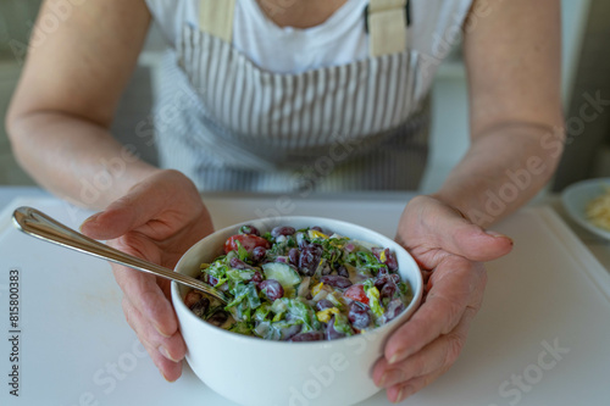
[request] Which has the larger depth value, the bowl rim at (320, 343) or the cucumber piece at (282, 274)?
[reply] cucumber piece
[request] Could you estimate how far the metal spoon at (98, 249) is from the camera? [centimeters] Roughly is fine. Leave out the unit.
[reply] 44
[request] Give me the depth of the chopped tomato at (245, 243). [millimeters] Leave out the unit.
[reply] 484
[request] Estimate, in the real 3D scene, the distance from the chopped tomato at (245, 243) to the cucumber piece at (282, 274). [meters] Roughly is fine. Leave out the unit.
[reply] 0.04
